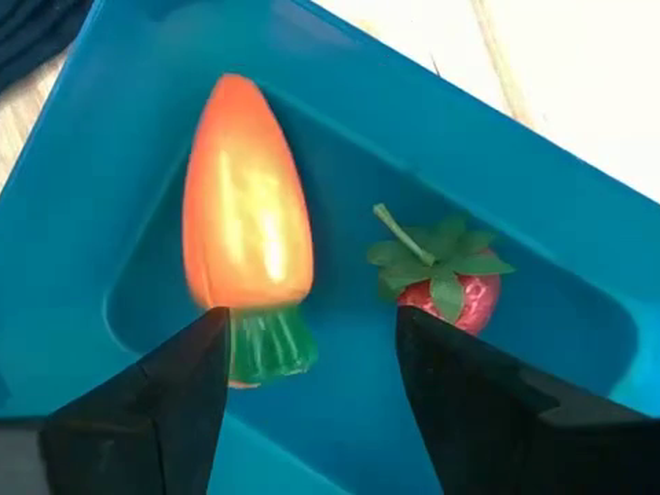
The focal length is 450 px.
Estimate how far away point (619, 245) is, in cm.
11.0
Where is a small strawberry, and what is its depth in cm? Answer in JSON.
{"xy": [440, 274], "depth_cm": 12.3}
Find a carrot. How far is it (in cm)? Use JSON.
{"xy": [248, 252], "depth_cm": 12.3}
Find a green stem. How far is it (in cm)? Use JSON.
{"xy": [380, 208], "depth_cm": 14.2}
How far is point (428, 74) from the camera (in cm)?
8.6
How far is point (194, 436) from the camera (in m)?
0.076
